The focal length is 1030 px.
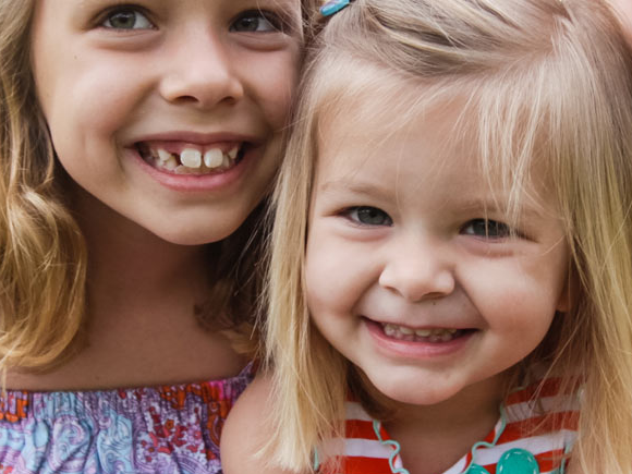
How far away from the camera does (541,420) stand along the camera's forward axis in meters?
1.46

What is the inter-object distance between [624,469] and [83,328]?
0.91 m

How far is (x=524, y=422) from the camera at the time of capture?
4.78 feet

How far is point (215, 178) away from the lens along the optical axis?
4.93 feet

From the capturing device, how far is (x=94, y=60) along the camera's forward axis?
4.85 feet

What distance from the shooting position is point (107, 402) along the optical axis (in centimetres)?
175

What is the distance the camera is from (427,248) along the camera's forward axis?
1230 millimetres

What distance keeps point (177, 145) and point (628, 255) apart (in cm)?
65

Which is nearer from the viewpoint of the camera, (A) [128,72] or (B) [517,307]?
(B) [517,307]

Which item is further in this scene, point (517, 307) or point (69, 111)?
point (69, 111)

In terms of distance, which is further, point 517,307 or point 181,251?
point 181,251

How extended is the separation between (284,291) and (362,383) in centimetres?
19

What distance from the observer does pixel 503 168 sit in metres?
1.22

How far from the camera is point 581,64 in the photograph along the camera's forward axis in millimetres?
1311

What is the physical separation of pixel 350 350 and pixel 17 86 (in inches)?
28.8

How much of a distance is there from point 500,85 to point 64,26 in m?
0.65

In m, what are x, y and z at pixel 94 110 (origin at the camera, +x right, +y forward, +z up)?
(-0.31, 1.47, 0.18)

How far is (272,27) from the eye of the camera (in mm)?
1555

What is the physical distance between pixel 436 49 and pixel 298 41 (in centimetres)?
33

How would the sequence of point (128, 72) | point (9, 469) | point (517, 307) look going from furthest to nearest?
point (9, 469)
point (128, 72)
point (517, 307)

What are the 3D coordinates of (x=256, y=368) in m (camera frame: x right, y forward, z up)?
(-0.10, 1.78, -0.23)

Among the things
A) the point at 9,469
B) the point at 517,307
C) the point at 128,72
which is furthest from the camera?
the point at 9,469

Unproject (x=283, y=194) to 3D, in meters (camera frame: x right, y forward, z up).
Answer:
(-0.04, 1.42, 0.06)
